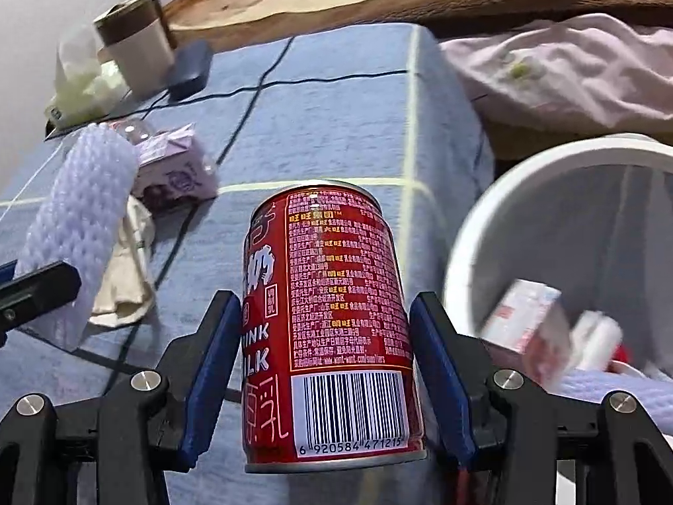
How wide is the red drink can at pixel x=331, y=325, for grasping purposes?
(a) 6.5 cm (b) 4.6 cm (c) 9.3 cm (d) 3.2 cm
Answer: b
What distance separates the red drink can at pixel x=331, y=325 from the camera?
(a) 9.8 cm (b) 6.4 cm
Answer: a
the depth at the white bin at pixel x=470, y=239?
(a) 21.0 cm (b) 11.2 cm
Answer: a
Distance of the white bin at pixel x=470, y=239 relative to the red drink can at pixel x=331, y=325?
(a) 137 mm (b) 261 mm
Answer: a
